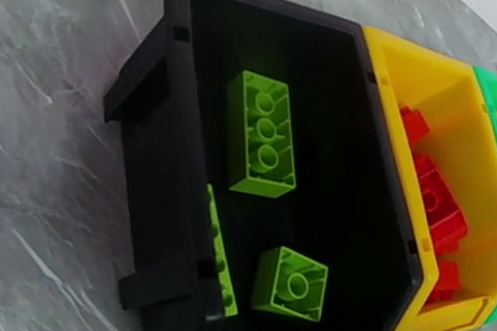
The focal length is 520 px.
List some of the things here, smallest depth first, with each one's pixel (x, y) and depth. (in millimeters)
- green toy block: [289, 283]; 254 mm
- green toy block: [260, 148]; 274 mm
- red toy block: [446, 221]; 320 mm
- red toy block: [448, 283]; 324 mm
- red toy block: [414, 122]; 367 mm

